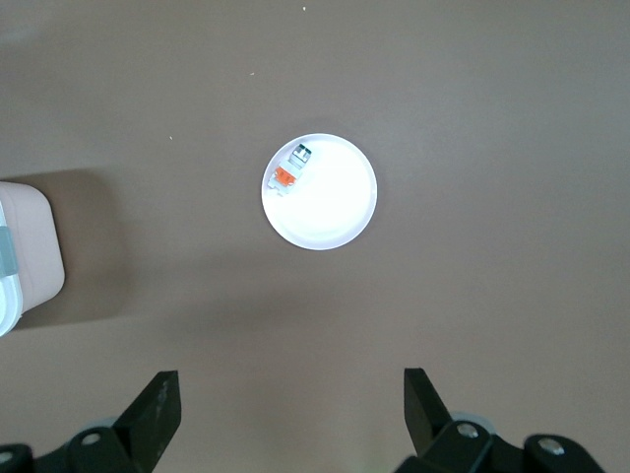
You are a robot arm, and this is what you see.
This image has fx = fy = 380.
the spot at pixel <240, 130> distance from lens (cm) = 62
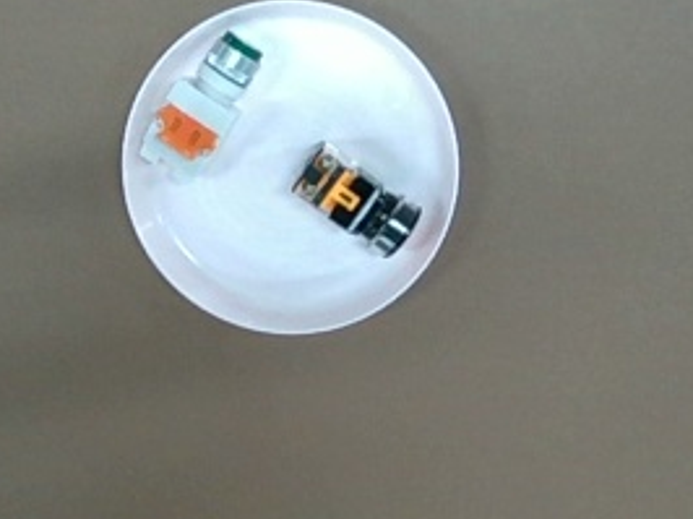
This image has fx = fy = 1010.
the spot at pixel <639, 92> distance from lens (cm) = 56
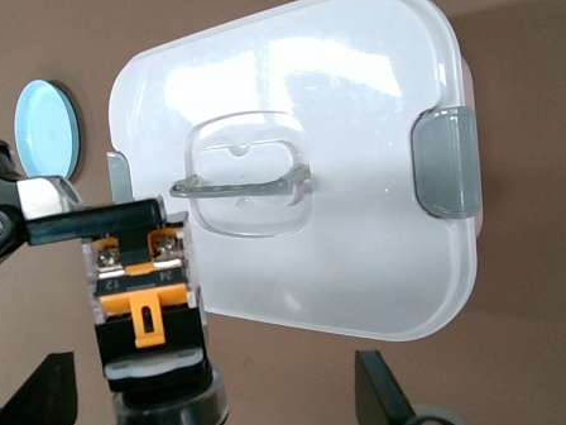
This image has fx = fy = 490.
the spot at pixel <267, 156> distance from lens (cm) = 37
